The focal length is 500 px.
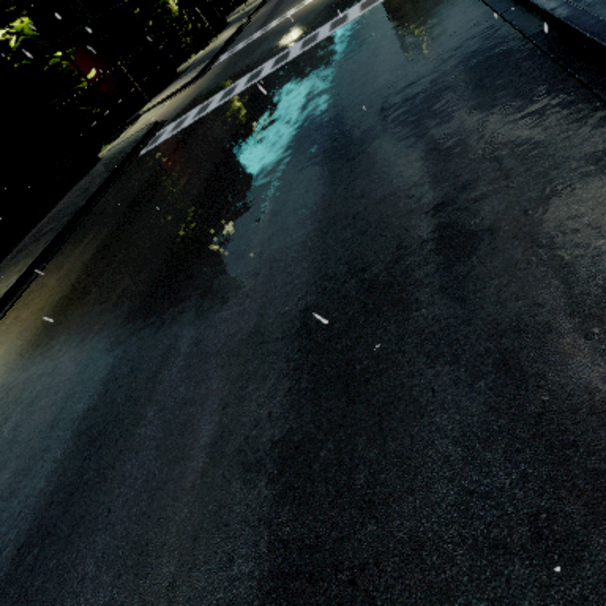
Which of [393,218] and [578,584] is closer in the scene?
[578,584]

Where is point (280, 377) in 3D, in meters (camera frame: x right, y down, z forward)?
(-0.22, 0.82, 5.54)

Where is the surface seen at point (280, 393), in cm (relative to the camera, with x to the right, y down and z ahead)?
(-21, 95, 535)

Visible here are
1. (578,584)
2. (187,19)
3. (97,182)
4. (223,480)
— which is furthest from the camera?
(187,19)

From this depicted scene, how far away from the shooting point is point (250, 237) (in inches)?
354

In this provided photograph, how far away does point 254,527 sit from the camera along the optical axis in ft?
14.0

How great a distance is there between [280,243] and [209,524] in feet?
14.9

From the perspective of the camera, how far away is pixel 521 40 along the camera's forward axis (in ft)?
27.8

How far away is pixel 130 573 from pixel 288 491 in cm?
170

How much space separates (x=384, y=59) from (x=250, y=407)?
1048 centimetres

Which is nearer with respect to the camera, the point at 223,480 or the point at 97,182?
the point at 223,480

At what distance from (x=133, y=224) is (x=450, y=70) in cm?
927

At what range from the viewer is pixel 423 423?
396cm

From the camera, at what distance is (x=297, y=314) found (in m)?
6.26

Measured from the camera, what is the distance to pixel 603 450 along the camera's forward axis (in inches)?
117

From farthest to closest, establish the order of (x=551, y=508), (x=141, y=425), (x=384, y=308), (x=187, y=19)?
1. (x=187, y=19)
2. (x=141, y=425)
3. (x=384, y=308)
4. (x=551, y=508)

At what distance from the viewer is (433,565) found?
3.13m

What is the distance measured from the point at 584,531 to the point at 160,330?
268 inches

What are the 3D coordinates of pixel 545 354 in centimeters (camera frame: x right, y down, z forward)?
(189, 40, 372)

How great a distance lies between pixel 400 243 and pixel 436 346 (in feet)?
6.35

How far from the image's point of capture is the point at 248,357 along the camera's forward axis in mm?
6214

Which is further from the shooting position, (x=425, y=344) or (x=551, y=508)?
(x=425, y=344)

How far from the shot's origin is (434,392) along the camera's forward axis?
4119 millimetres
